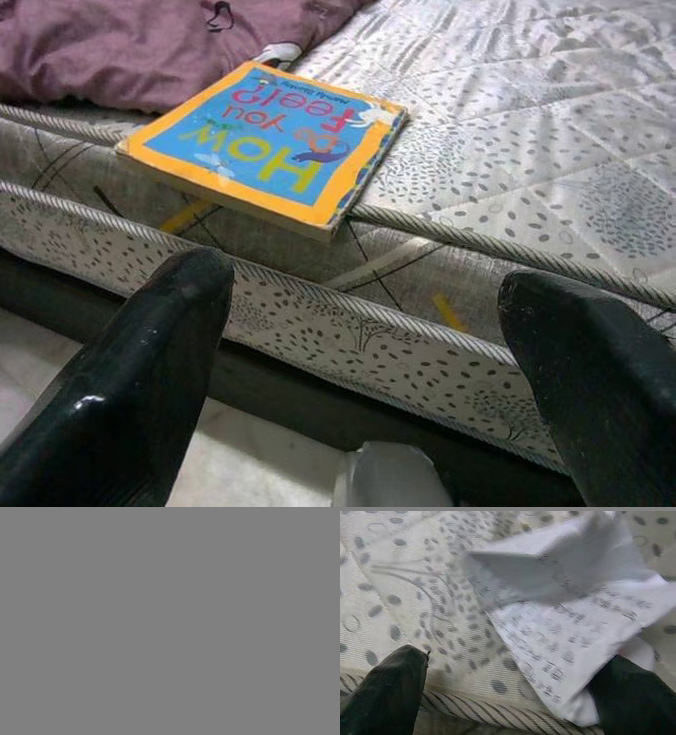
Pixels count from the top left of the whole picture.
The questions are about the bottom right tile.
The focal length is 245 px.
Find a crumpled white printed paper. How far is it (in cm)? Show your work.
Location: (564, 627)
Edges: (511, 652), (642, 560)
Apparent span = sqrt((642 - 511)^2 + (652 - 560)^2) = 160 px
Actual span ≈ 6.9 cm
Depth = focal length * actual span / apparent span = 245 * 6.9 / 160 = 10.6 cm
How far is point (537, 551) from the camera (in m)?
0.094
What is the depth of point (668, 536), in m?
0.141
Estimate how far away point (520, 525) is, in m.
0.141
